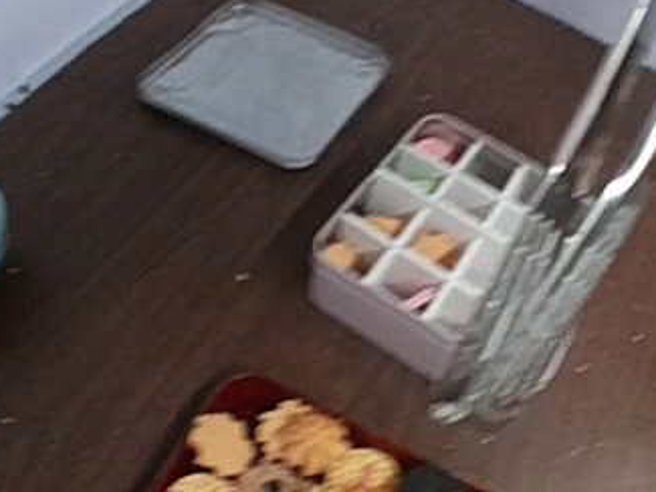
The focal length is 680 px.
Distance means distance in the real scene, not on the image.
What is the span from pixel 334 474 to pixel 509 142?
0.362 meters

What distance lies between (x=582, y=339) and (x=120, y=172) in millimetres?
400

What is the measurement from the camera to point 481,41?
2.337ft

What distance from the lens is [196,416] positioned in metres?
0.417

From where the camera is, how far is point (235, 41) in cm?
66.0

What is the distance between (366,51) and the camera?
662 millimetres

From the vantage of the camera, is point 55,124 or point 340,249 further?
point 55,124

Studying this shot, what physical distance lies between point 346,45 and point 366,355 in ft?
1.108

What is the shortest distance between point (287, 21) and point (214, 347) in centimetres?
37.3

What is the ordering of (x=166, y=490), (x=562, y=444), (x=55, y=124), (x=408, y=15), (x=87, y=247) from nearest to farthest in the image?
(x=166, y=490) → (x=562, y=444) → (x=87, y=247) → (x=55, y=124) → (x=408, y=15)

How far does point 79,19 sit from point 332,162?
12.52 inches

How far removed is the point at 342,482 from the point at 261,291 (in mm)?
157

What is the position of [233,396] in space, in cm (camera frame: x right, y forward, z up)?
(-6.2, 43.5, -9.8)

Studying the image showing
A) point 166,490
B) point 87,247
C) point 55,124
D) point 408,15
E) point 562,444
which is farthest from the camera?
point 408,15

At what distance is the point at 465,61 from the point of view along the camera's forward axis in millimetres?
686

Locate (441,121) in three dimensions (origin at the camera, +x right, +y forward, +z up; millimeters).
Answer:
(92, 547, 102)

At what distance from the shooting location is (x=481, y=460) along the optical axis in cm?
43.9

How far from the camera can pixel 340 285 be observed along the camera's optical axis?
0.460 metres

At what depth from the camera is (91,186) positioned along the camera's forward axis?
0.541 m

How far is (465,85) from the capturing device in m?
0.661

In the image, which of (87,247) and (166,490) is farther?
(87,247)

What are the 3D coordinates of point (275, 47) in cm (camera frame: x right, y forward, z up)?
(-5.2, 66.0, 19.8)

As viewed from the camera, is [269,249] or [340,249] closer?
[340,249]
